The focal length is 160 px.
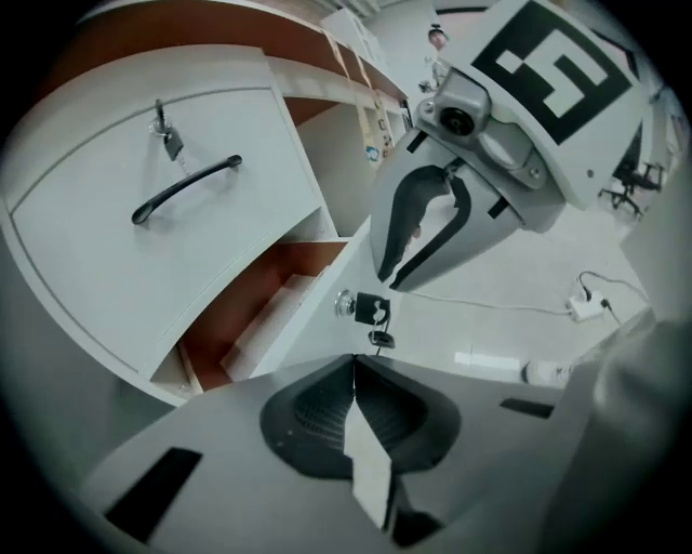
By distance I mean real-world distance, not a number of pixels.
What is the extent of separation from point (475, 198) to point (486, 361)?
1.623ft

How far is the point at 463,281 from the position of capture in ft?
1.817

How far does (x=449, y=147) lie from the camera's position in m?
0.081

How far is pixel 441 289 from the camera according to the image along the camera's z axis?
0.564 meters

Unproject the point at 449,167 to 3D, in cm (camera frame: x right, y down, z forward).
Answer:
(6.8, -7.5, 8.9)

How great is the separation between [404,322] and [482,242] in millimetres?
475

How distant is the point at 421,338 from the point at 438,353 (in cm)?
7.0

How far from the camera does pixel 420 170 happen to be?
0.105 metres

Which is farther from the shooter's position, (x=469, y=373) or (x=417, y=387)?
(x=469, y=373)

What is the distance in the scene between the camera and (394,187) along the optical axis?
0.124 metres

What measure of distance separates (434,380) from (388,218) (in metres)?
0.125

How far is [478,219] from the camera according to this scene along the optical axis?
0.295ft

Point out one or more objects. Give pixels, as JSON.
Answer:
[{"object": "small dark keys", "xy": [373, 316]}, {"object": "black bar handle", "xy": [185, 188]}]

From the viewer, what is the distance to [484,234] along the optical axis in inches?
3.53

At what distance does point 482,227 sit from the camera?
0.089m

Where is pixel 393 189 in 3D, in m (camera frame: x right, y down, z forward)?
(0.037, -0.073, 0.126)

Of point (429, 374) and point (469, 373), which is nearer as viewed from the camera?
point (429, 374)
